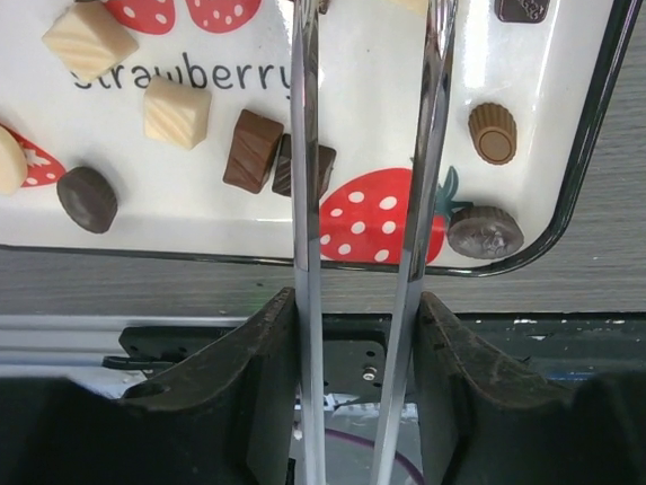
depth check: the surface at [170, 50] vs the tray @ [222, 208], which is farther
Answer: The tray @ [222, 208].
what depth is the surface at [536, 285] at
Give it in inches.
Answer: 11.0 in.
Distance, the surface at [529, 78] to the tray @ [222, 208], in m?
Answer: 0.168 m.
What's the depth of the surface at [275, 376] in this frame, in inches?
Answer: 4.2 in.
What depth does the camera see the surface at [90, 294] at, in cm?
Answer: 36.0 cm.
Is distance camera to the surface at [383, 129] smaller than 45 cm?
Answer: Yes.
